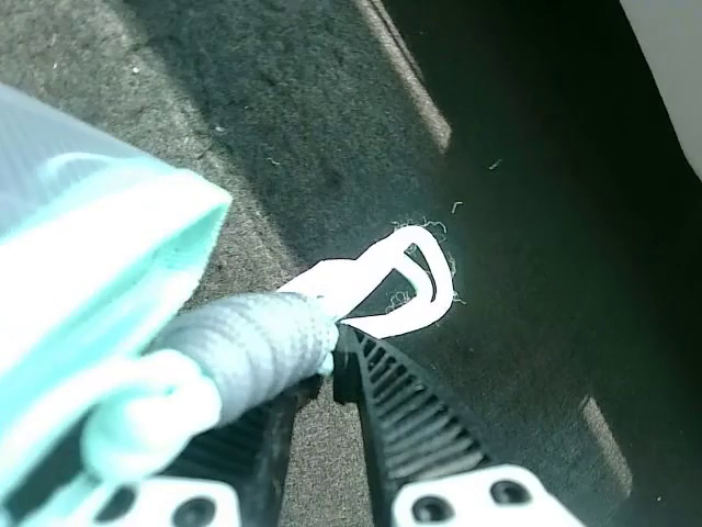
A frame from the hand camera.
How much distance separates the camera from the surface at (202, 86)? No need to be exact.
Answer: 213 millimeters.
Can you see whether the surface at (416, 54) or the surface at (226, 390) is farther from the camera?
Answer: The surface at (416, 54).
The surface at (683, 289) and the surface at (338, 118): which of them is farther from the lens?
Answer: The surface at (683, 289).
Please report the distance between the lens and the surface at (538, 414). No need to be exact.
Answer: 298 millimeters.
